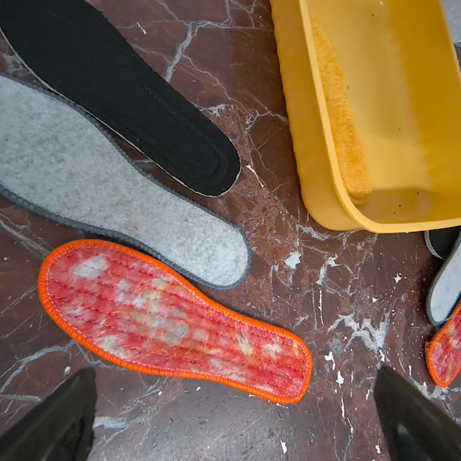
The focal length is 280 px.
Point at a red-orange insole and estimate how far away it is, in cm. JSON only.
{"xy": [173, 322], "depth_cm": 22.0}
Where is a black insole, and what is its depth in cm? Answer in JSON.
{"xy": [108, 82], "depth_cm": 23.1}
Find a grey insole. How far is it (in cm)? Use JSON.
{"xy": [83, 177], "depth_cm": 21.2}
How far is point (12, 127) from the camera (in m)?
0.199
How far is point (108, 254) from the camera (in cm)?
21.0
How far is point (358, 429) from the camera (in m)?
0.282
